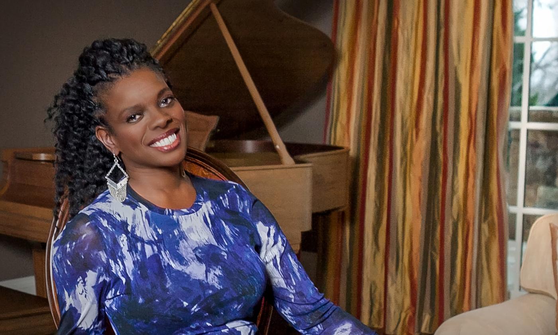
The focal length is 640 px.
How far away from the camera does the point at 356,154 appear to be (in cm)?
366

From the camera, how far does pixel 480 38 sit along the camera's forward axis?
317 cm

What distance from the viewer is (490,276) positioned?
10.7ft

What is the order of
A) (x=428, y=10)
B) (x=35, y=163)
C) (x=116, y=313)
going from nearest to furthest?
(x=116, y=313) → (x=35, y=163) → (x=428, y=10)

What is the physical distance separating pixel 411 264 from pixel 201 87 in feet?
4.80

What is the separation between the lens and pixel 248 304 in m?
1.44

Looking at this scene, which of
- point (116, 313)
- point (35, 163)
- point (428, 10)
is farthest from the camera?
point (428, 10)

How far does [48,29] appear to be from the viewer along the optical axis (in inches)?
143

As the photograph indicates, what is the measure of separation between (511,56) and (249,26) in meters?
1.29

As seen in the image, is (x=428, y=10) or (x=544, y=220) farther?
(x=428, y=10)

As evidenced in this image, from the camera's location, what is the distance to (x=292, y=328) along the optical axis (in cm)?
357

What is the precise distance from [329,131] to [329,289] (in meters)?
0.93

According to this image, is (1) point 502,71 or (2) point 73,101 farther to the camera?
(1) point 502,71

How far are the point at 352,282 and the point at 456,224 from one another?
0.73 m

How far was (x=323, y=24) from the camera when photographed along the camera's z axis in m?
4.07

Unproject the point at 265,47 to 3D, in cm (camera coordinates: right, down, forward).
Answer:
(-7, -60, 324)

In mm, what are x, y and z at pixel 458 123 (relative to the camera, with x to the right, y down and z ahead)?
(918, -223, 3297)

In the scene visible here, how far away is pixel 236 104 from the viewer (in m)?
3.55

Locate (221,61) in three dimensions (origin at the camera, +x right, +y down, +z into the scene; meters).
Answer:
(-0.29, -0.52, 3.18)

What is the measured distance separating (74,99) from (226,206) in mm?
417

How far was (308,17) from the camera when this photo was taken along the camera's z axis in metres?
4.11

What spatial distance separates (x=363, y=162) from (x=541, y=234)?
153 cm
